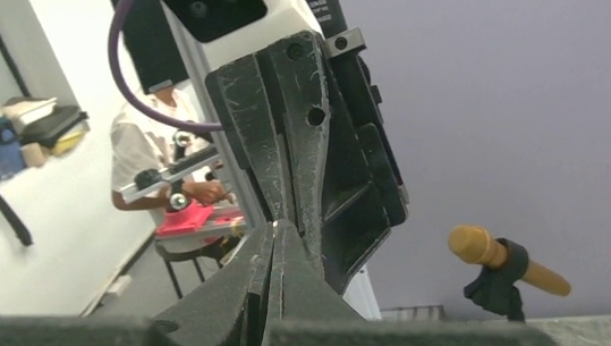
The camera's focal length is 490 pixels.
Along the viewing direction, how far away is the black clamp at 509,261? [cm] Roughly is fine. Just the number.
65

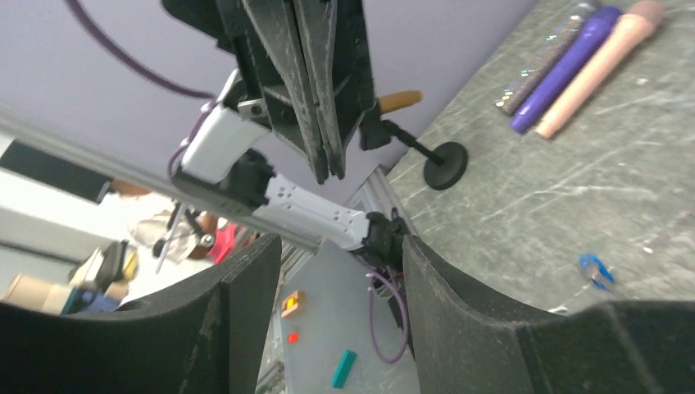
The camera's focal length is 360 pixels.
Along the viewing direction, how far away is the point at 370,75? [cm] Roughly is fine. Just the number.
20

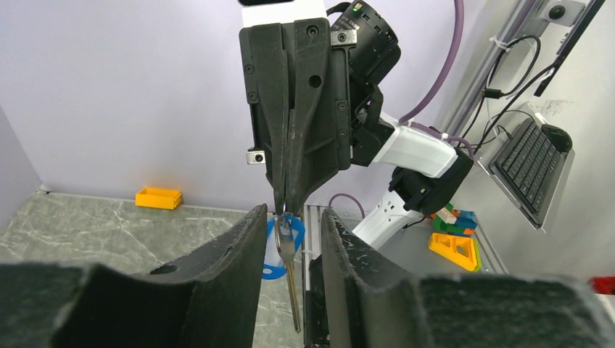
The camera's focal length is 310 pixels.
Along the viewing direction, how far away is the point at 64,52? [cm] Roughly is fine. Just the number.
62

